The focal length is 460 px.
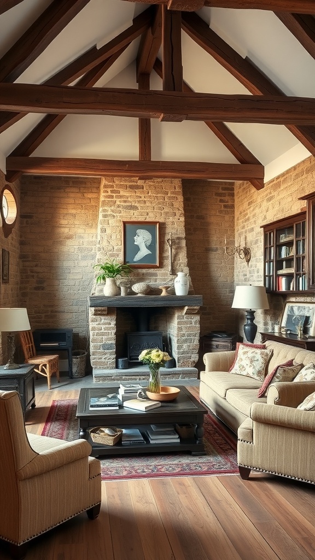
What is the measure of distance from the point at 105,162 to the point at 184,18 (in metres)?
2.32

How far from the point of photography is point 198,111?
182 inches

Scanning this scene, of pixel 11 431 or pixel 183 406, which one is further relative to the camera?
pixel 183 406

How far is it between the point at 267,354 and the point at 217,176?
343cm

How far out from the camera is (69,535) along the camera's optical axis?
274 centimetres

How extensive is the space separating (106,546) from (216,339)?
5569 mm

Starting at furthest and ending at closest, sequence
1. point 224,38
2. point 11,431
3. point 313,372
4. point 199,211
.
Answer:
point 199,211
point 224,38
point 313,372
point 11,431

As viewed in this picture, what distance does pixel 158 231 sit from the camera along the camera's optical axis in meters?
7.89

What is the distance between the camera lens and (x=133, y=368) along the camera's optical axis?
7.55m

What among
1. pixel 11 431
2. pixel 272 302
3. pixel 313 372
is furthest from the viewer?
pixel 272 302

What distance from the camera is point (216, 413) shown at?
16.6ft

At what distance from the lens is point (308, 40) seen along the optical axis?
14.7 feet

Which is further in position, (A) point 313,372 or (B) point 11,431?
(A) point 313,372

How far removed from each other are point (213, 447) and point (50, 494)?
2.03 meters

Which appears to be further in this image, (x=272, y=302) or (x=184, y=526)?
(x=272, y=302)

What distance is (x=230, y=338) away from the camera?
311 inches

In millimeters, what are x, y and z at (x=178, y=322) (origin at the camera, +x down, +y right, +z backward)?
(714, 341, -7645)

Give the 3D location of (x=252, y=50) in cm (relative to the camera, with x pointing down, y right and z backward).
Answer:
(-277, 115, -553)

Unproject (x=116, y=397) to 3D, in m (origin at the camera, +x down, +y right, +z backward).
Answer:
(1.14, -0.39, -4.45)

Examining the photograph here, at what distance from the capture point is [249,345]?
17.6 feet

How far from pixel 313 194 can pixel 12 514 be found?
15.3 ft

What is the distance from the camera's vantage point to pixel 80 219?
834 cm

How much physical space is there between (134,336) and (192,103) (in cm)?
429
